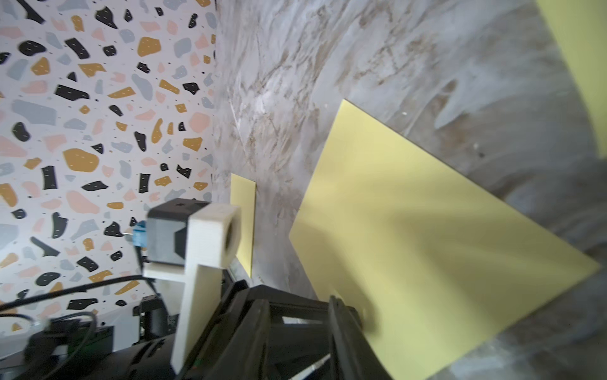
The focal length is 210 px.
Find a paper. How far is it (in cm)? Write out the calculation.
Position in the image: (243, 186)
Edges: (241, 264), (243, 178)
Size in pixels = sqrt((243 - 241)^2 + (264 - 178)^2) = 86 px
True size ≈ 14.3 cm
Depth = focal length * true size / size in pixels = 210 * 14.3 / 86 = 34.9 cm
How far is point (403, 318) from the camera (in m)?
0.123
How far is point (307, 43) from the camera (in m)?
0.207
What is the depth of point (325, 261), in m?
0.184
